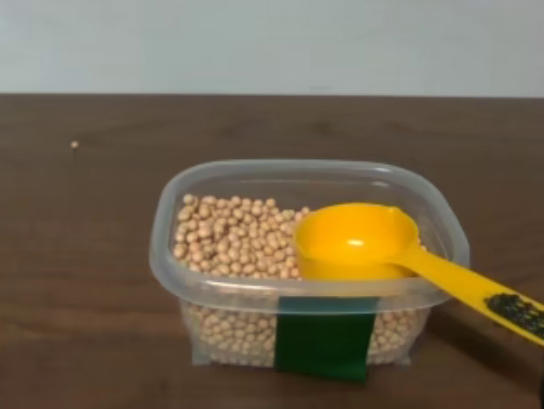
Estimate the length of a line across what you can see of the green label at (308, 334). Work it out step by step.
Physical size ≈ 4.6 cm
Endpoints: (276, 331), (369, 340)
Size in pixels = √((369 - 276)² + (340 - 331)²) = 93 px
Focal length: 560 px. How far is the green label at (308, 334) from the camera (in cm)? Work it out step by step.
Distance from the camera = focal length · physical size / size in pixels = 560 · 4.6 / 93 = 27.7 cm
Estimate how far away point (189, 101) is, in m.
0.602
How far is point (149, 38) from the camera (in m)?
0.582
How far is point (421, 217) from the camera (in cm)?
32.0
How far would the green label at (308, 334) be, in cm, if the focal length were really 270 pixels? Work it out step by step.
Distance from the camera = focal length · physical size / size in pixels = 270 · 4.6 / 93 = 13.4 cm
